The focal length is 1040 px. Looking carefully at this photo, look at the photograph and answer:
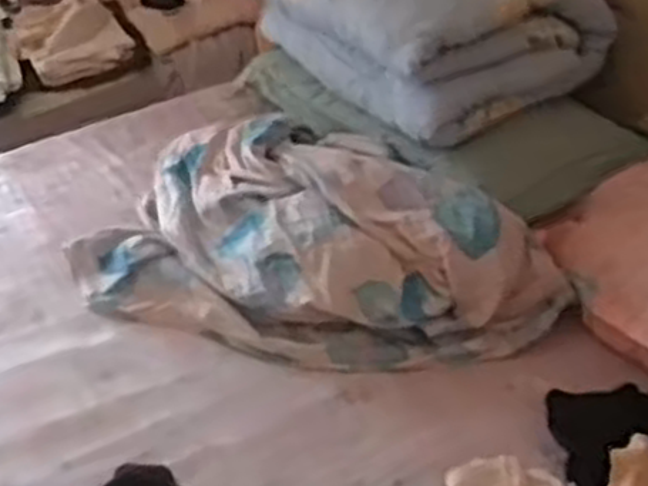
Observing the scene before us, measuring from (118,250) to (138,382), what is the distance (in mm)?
273

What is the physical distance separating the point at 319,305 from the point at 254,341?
120mm

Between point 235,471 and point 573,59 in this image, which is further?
point 573,59

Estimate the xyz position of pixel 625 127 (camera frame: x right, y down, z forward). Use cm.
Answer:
(53.9, -20.8, 186.1)

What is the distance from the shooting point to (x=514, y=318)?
1.638 metres

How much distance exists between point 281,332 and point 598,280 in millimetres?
498

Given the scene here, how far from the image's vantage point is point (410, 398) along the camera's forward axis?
153.7cm

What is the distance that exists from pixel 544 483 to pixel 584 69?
76.9 cm

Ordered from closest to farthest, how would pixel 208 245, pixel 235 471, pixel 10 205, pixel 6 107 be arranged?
pixel 235 471 < pixel 208 245 < pixel 10 205 < pixel 6 107

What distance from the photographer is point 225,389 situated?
1526 millimetres

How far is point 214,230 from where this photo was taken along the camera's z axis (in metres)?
1.748

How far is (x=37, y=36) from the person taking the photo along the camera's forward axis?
2.324 m

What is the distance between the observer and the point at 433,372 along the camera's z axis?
156.0cm

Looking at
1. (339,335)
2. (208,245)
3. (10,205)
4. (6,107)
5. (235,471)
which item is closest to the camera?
(235,471)

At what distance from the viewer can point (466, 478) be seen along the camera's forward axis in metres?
1.402

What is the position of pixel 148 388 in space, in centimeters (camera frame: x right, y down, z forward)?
(-25.6, 20.9, 154.4)

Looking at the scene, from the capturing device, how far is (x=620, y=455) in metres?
1.290

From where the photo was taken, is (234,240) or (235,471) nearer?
(235,471)

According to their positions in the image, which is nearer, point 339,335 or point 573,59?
point 339,335

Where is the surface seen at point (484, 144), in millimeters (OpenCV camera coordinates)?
(277, -171, 1793)

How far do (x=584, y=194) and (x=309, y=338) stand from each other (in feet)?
1.775

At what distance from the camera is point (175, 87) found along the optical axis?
2.478m

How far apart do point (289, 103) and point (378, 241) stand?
22.19 inches
